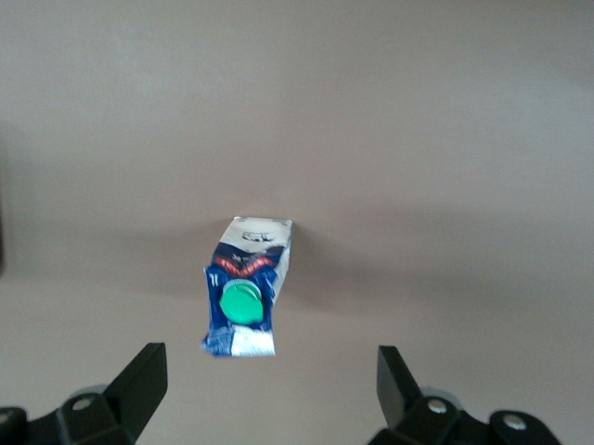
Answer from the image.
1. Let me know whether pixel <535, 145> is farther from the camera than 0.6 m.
No
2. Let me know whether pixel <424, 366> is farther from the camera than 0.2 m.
Yes
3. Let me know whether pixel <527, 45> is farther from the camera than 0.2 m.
Yes
